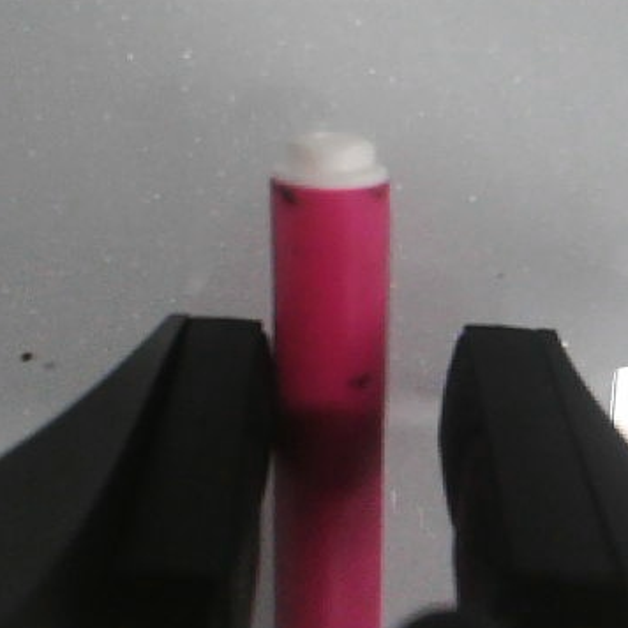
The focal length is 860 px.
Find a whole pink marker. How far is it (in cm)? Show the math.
Position in the image: (332, 182)
Edges: (281, 393), (383, 393)
Size in the image = 383 - 281 = 102 px
Real size ≈ 1.3 cm
Distance = focal length * real size / size in the image = 860 * 1.3 / 102 = 11.0 cm
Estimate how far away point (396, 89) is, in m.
0.121
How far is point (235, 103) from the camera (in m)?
0.121
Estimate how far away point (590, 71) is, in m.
0.122
